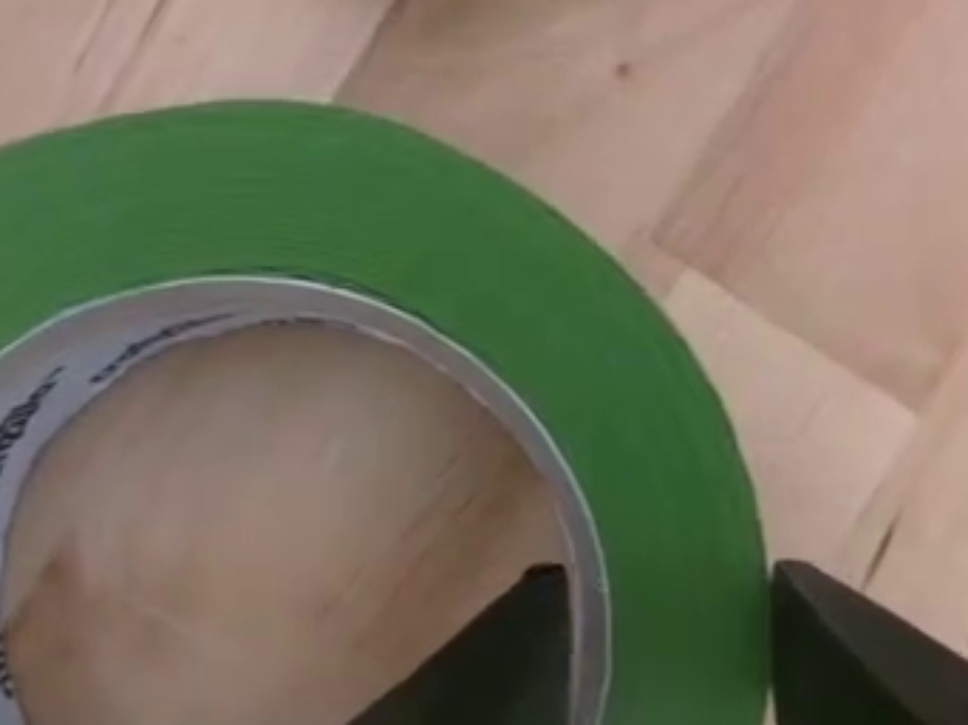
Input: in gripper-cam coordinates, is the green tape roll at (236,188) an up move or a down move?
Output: up
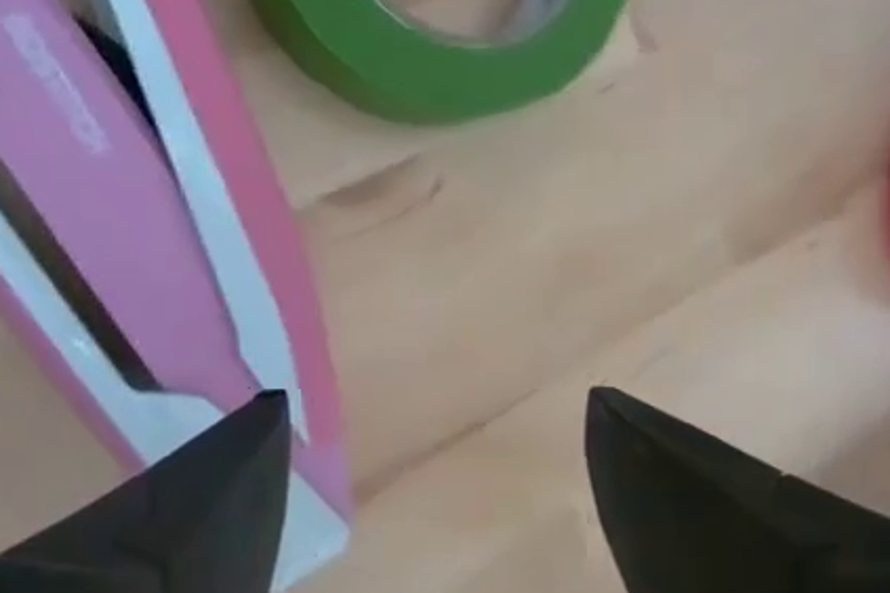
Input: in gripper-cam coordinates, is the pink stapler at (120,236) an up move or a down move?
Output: up
